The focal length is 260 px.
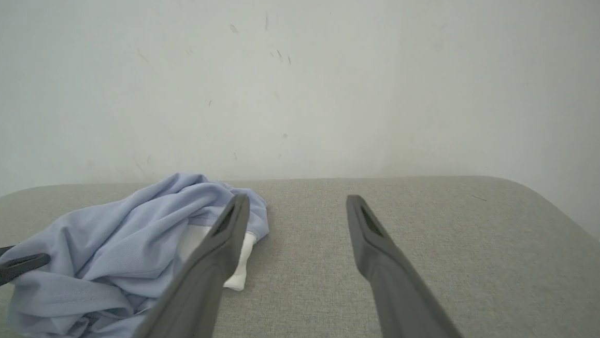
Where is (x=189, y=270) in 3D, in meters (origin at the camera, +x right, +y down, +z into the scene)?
(-0.032, 0.029, 0.072)

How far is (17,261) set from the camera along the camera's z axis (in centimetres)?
19.4

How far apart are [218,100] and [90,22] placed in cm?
28.7

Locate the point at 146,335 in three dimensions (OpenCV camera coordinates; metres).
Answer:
(-0.033, 0.036, 0.054)

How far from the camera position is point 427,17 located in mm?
427

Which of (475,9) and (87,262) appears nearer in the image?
(87,262)

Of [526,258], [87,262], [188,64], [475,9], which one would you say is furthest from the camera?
[188,64]

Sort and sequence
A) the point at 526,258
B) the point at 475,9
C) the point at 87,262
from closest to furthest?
the point at 87,262 → the point at 526,258 → the point at 475,9

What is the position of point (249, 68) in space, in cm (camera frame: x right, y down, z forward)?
(-9.9, -19.6, 49.9)

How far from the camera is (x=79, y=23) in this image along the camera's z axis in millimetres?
486

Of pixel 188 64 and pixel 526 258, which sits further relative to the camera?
pixel 188 64

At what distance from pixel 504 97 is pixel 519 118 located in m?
0.06

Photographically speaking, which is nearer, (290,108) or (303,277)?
(303,277)

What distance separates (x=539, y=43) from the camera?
16.81 inches

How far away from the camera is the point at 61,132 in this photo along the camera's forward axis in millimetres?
621

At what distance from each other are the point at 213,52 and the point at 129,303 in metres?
0.44

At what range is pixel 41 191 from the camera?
1.699 feet

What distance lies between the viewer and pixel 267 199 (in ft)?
1.32

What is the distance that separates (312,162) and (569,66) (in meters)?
0.52

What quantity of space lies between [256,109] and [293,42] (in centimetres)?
15.3

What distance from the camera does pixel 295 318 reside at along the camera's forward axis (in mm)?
227

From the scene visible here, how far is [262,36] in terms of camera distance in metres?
0.47

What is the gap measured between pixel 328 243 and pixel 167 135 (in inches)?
18.96
